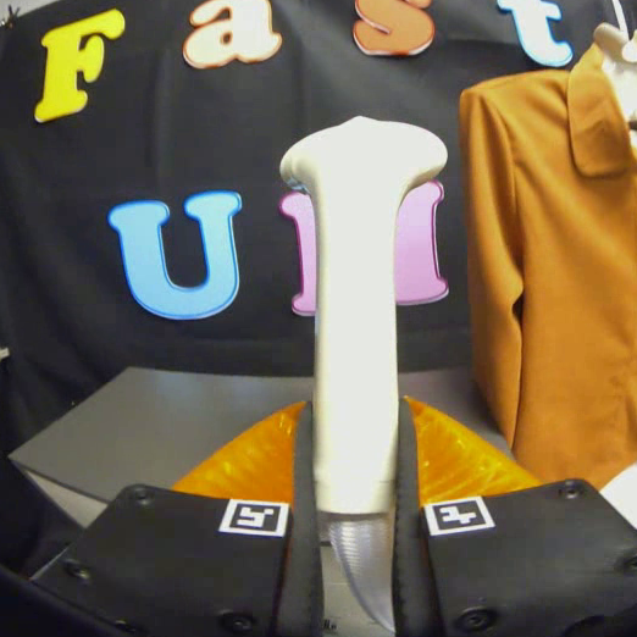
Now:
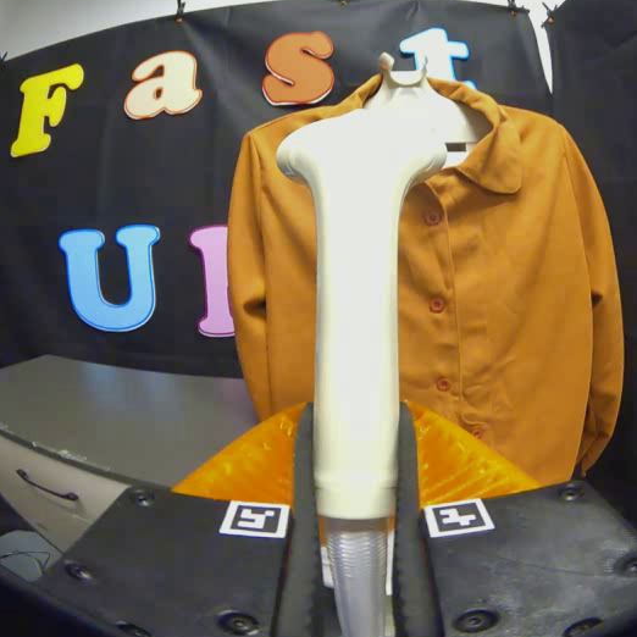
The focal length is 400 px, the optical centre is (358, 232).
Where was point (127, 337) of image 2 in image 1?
[205, 324]
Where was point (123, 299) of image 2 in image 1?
[198, 281]
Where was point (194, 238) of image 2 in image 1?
[286, 205]
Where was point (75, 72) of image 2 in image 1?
[113, 19]
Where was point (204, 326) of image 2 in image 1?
[299, 305]
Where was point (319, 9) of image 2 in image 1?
out of view
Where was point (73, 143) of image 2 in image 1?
[118, 101]
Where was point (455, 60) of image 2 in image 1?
[550, 20]
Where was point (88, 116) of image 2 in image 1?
[135, 68]
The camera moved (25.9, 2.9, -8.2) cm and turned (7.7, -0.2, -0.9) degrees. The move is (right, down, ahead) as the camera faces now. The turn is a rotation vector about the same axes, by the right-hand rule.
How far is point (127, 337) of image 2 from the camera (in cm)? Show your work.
Match in image 1: (205, 324)
Lens distortion: too large to triangulate
Depth by eye: about 90.9 cm
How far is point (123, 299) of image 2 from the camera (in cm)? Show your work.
Match in image 1: (198, 281)
Lens distortion: too large to triangulate
Depth by eye: about 91.6 cm
